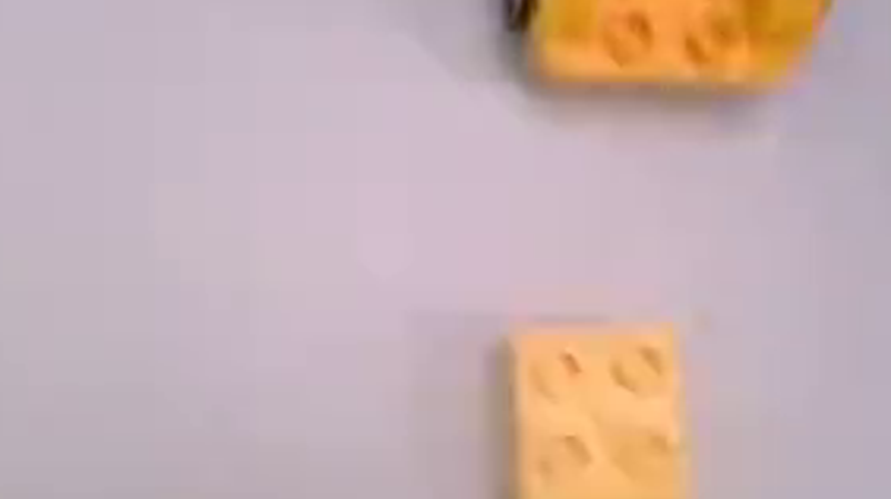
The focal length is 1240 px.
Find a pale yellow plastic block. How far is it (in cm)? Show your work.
Pixel: (598, 412)
Opposite edges: (515, 448), (683, 441)
Span in pixels = √((683 − 515)² + (448 − 441)²) = 168 px
True span ≈ 3.3 cm
Depth = focal length × true span / span in pixels = 1240 × 3.3 / 168 = 24.4 cm
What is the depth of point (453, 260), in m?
0.255
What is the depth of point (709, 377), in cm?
25.6
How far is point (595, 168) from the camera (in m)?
0.256
